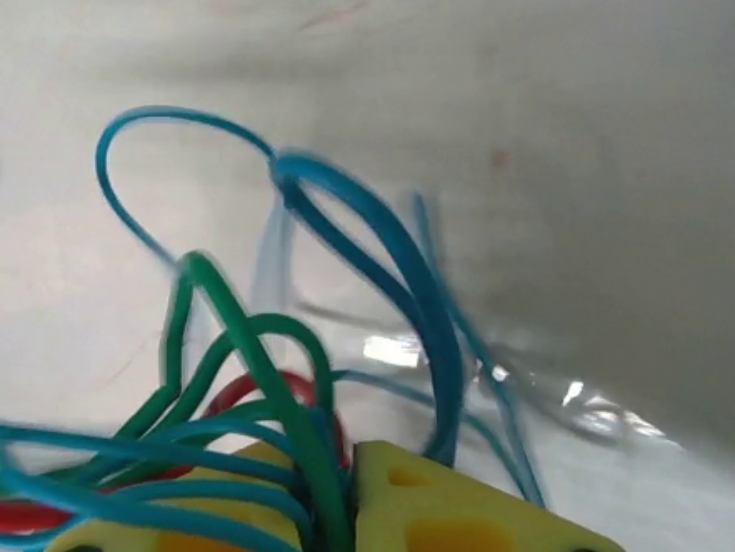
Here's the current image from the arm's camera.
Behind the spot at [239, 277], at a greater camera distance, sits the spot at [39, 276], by 5 centimeters.
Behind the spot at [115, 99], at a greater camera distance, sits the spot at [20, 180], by 3 centimeters.
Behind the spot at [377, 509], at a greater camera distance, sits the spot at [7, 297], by 14 centimeters.
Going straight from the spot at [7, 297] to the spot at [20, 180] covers 5 centimeters.
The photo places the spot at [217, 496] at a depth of 7 centimeters.
